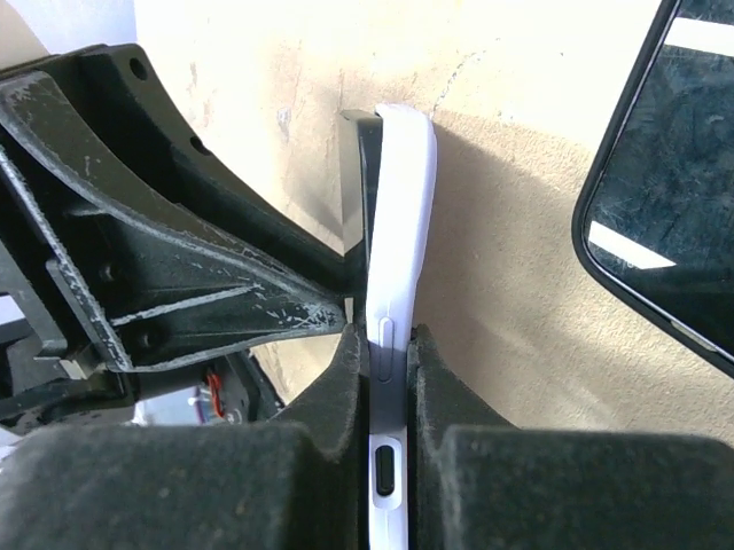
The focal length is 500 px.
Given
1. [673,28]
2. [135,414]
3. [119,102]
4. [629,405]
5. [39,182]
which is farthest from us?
[135,414]

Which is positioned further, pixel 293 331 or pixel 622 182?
pixel 293 331

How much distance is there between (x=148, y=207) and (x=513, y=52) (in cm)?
11.7

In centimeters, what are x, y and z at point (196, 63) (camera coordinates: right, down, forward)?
(-12.2, -15.2, 36.6)

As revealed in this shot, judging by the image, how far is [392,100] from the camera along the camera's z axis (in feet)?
0.613

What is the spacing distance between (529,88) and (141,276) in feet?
0.455

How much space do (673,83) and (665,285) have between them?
0.042 metres

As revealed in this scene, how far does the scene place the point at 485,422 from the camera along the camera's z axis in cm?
7.8

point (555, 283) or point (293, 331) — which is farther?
point (293, 331)

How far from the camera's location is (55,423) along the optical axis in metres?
0.349

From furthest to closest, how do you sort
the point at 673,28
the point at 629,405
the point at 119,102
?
the point at 119,102, the point at 629,405, the point at 673,28

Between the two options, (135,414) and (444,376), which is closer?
(444,376)

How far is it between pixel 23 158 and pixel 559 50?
14.9 centimetres

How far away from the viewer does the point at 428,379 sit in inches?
3.87

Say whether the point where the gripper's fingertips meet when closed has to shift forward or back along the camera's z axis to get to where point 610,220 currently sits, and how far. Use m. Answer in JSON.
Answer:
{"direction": "back", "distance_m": 0.037}

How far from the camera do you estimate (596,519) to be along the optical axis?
0.030 m

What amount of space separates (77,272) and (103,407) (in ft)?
0.800

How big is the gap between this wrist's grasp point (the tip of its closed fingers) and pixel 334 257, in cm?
5.5

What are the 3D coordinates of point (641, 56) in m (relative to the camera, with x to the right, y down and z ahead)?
(0.057, -0.046, 0.100)

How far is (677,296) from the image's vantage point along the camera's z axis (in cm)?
10.2

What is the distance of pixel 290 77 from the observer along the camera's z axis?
0.251 meters

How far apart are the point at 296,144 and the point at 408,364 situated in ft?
0.586

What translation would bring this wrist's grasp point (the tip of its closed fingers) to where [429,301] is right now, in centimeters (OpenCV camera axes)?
(1.7, -0.7, 4.0)

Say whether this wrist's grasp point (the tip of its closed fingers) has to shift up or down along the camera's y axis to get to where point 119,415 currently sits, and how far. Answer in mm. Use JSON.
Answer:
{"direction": "down", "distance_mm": 88}

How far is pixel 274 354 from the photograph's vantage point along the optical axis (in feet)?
1.097

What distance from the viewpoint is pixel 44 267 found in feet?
0.546

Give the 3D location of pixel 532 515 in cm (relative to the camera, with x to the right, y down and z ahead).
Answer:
(1.0, 1.5, 3.0)
